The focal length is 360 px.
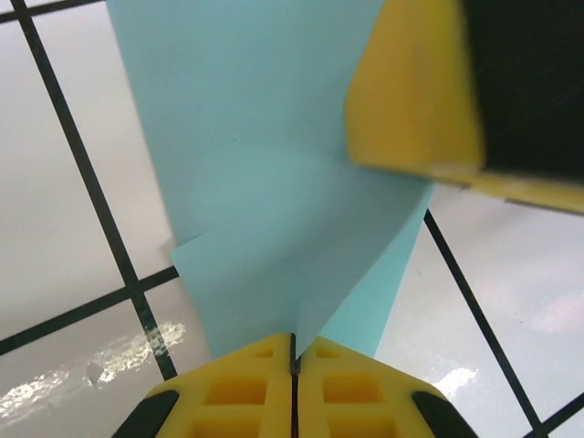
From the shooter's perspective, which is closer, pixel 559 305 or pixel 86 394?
pixel 86 394

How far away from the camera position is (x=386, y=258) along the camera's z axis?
12.5cm

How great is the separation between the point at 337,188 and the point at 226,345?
0.063m

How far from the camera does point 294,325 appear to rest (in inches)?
4.53

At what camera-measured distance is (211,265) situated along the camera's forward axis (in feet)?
0.374

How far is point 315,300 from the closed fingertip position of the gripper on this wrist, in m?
0.026

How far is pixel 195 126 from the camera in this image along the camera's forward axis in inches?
4.82

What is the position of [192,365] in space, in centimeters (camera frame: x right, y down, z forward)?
(-2.9, 4.3, 10.7)

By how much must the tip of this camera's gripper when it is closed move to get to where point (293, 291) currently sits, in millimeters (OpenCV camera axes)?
(0, -11, 23)

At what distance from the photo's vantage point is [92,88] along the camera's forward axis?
119mm

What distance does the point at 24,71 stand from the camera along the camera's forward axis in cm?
11.6

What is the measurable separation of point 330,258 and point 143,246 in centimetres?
6.0

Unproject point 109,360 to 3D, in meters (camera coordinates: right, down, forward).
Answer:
(-0.052, 0.040, 0.103)

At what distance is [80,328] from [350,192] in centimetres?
9.5

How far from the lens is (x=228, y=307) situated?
0.112 meters

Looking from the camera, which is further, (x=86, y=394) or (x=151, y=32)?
(x=151, y=32)

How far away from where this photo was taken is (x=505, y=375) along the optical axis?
12.4cm

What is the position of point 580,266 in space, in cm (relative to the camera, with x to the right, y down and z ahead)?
(11.3, 1.8, 13.8)

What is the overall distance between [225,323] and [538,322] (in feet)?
0.368

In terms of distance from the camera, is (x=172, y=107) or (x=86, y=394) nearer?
(x=86, y=394)

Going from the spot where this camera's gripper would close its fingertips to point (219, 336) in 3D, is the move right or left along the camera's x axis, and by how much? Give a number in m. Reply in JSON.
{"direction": "left", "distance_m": 0.023}

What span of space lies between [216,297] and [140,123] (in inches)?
2.46

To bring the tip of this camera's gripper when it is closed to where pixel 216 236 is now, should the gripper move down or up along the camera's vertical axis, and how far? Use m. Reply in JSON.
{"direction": "up", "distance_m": 0.029}

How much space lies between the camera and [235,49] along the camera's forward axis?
131mm
